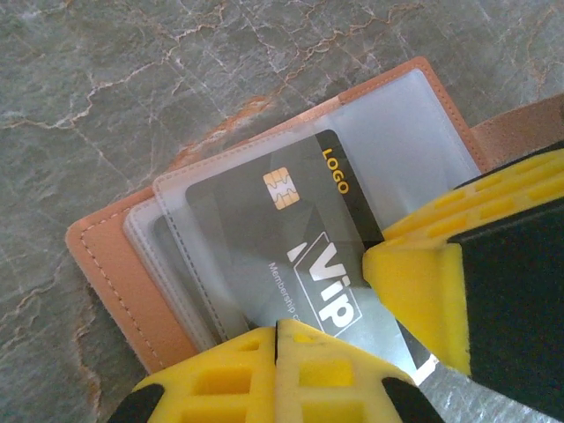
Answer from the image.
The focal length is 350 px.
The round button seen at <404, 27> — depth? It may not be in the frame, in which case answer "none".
none

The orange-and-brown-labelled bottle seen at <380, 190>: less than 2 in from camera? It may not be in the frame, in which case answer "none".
none

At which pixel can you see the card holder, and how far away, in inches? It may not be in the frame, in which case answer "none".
<106, 273>, 3 in

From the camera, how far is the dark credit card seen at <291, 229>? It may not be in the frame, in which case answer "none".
About 4 in from the camera.

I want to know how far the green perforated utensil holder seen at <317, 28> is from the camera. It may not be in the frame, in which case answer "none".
none

